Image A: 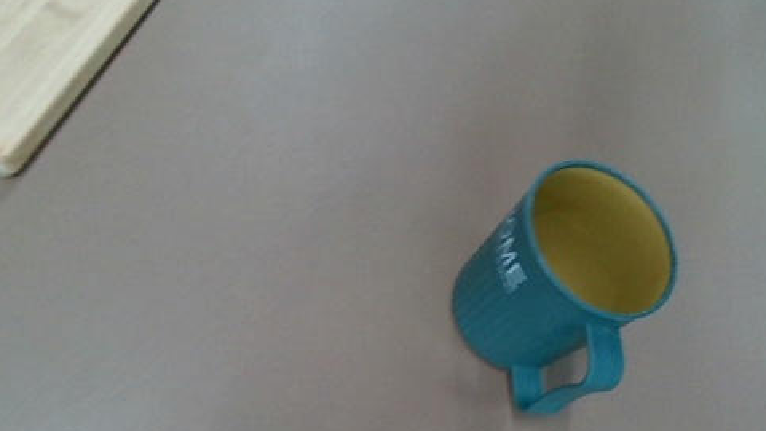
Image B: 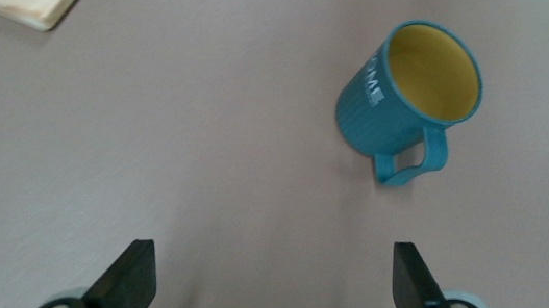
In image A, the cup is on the right.
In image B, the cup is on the right.
